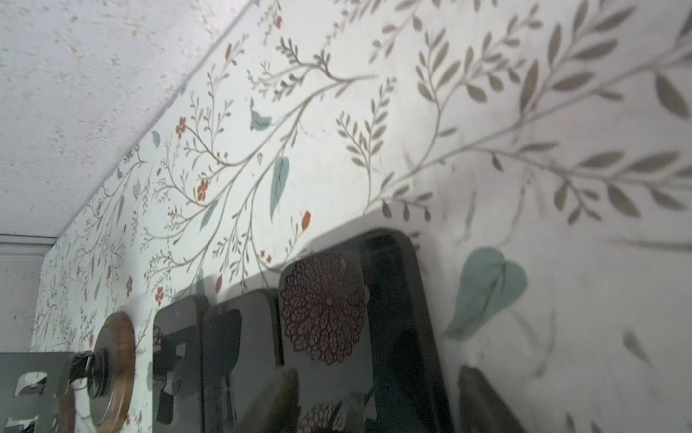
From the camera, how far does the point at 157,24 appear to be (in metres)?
0.30

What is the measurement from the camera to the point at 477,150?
103 mm

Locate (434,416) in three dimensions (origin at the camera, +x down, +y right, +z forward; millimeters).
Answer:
(54, 26, 96)

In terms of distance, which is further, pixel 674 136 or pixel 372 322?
pixel 372 322

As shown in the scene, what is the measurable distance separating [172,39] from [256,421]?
1.092 feet

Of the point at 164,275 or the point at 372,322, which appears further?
the point at 164,275

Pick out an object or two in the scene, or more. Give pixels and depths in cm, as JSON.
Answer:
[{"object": "black phone", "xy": [349, 321], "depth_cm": 12.2}]

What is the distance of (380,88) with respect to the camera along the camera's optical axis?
136 millimetres

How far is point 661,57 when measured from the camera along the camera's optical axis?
0.235ft

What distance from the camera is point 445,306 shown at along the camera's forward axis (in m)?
0.10

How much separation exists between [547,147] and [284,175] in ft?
0.41

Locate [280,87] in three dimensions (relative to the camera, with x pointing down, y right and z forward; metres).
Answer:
(-0.069, -0.036, 0.188)

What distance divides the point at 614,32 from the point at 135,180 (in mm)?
393

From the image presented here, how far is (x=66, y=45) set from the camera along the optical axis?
1.019ft

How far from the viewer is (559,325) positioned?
0.271ft

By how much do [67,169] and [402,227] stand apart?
0.56m

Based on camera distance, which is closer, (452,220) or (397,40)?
(452,220)

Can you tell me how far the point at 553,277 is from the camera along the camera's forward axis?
8.4 centimetres
